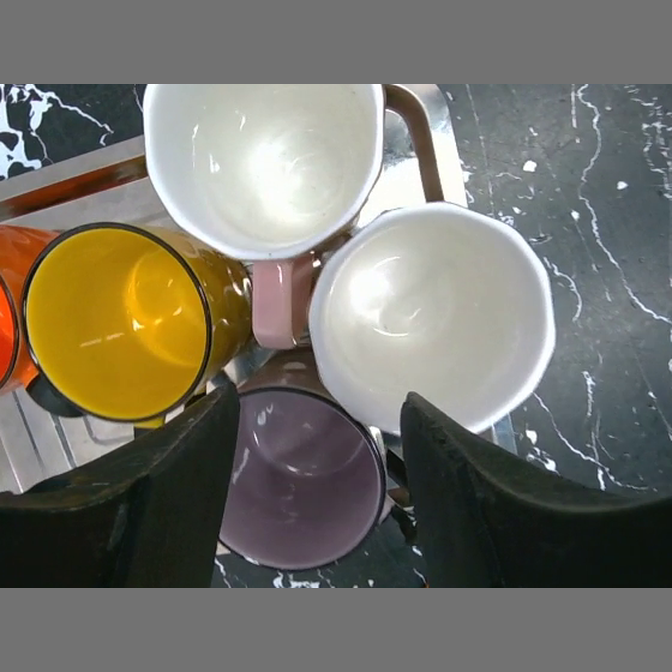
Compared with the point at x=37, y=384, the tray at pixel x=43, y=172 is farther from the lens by 1.8in.
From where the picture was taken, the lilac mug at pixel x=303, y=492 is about 10.5in away.
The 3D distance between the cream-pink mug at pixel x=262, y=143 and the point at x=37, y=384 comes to 6.2in.
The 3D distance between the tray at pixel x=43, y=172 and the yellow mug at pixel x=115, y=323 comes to 3.9in.
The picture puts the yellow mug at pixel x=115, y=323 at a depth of 10.1in.
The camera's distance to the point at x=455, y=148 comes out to 9.7in.
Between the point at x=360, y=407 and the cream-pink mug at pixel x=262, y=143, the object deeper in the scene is the cream-pink mug at pixel x=262, y=143.
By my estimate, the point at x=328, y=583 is 12.3in from the camera.
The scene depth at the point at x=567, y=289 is 10.4in.
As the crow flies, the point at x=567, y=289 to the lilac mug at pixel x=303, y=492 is 7.3in.
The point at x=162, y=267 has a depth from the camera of 10.6in.
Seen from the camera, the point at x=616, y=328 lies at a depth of 10.4in.
